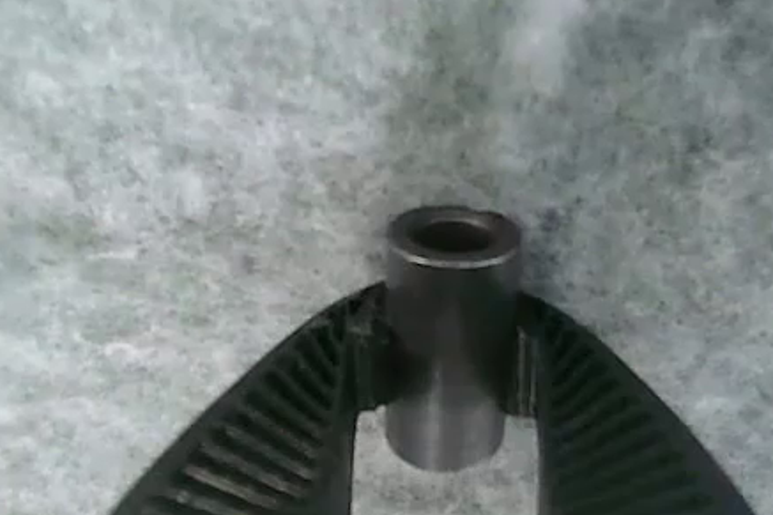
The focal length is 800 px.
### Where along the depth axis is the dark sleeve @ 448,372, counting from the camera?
4.4in

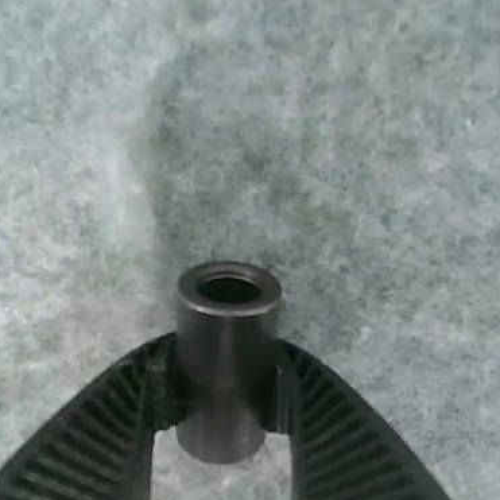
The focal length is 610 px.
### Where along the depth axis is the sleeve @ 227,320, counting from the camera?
4.1in

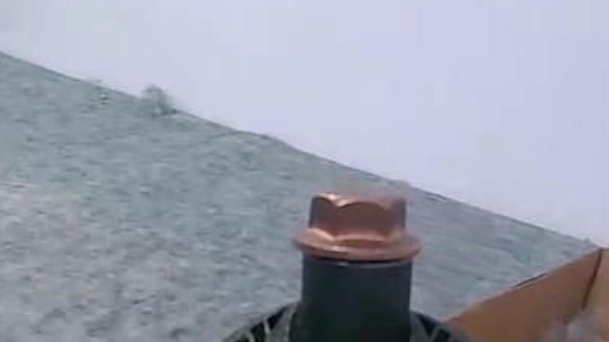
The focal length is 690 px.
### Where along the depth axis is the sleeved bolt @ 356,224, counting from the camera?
4.5in

